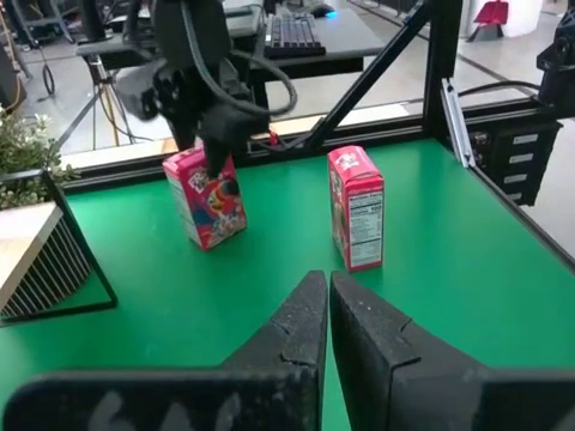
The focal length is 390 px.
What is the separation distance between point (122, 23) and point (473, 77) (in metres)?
3.066

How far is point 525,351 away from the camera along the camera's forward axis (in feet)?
1.132

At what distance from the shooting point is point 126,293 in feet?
1.520

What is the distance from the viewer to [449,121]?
2.084ft

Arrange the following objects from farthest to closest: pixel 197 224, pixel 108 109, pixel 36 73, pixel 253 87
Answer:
1. pixel 36 73
2. pixel 108 109
3. pixel 253 87
4. pixel 197 224

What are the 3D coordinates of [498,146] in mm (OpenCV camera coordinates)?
(390, -127, 709)

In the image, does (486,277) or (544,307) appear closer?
(544,307)

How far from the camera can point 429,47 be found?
24.29 inches

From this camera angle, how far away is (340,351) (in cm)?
8.8

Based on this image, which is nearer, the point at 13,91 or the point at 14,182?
the point at 14,182

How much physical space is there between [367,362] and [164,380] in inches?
1.70

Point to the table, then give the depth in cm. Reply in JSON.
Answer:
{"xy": [253, 281], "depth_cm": 45.6}

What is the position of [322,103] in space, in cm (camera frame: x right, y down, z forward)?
(27.4, -86.4, 300.1)

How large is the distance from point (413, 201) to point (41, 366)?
1.598ft

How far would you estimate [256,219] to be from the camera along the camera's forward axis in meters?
0.553

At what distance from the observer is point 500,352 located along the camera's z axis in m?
0.347

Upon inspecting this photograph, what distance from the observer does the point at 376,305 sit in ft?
0.264

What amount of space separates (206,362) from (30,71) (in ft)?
17.796
